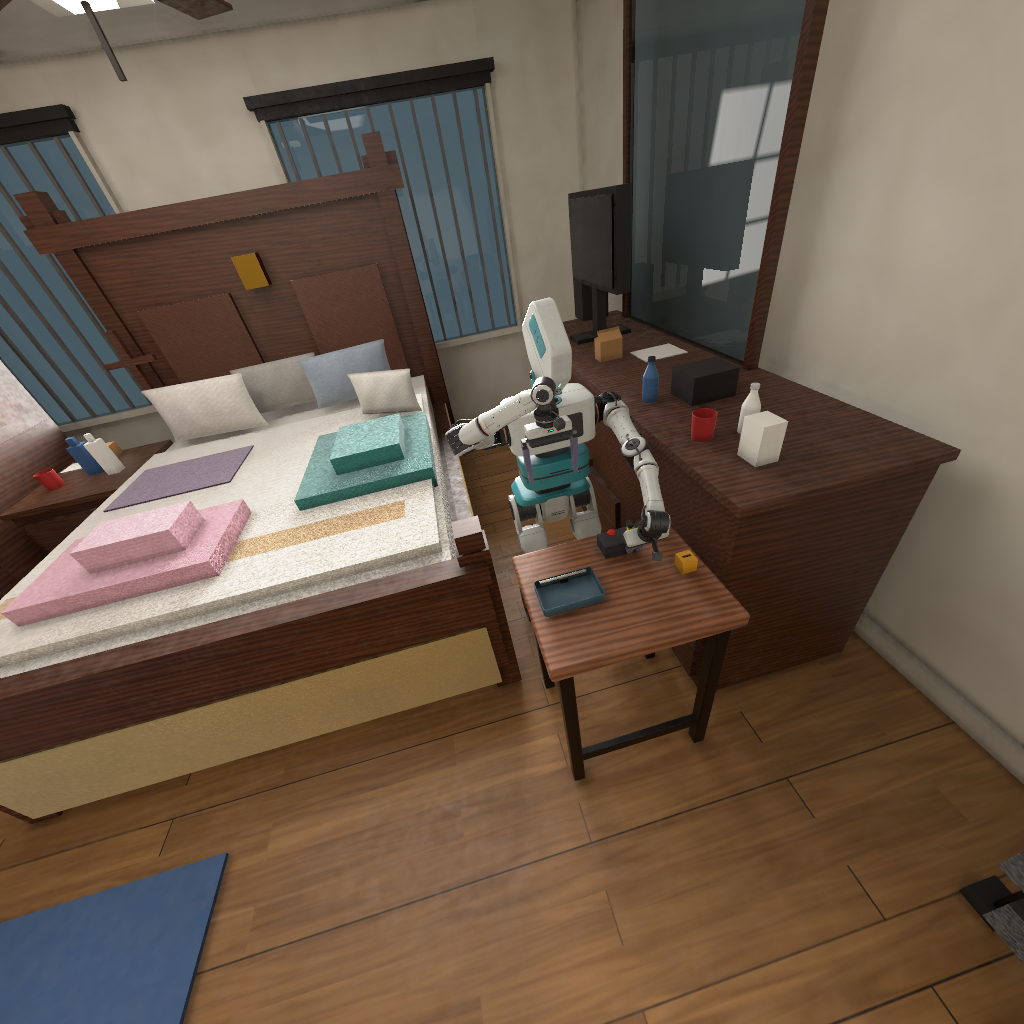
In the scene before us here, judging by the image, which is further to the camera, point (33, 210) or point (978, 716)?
point (33, 210)

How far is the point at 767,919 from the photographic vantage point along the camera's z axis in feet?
4.13

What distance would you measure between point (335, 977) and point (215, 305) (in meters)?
3.75

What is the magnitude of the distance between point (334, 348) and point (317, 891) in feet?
10.85

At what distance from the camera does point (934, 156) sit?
1.26 meters

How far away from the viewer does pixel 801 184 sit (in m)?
1.69

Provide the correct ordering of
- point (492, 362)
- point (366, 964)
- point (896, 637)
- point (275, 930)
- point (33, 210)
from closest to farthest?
point (366, 964) → point (275, 930) → point (896, 637) → point (33, 210) → point (492, 362)

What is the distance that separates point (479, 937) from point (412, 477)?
5.560ft

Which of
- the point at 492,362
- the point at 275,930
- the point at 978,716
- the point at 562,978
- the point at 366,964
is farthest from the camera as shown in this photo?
the point at 492,362

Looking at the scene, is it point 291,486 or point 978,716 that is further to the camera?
point 291,486

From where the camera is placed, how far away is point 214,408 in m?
2.84

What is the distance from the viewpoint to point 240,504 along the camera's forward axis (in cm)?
194.2

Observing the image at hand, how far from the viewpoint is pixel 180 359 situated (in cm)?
314.4

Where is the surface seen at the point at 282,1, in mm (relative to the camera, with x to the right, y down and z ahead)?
(-1388, -3086, 2525)

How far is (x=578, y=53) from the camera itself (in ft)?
10.30

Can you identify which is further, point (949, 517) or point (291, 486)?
point (291, 486)

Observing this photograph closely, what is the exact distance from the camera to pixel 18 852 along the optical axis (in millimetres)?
1737

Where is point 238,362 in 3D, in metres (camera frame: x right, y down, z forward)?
(-2.120, -1.159, 3.237)

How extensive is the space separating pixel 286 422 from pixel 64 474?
1.47 meters

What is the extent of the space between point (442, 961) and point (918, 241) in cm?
274.0

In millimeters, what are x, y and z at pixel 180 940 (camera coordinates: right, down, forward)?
(-1122, 1450, 1413)

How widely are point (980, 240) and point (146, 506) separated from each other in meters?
3.56

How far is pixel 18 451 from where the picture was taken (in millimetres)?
2757
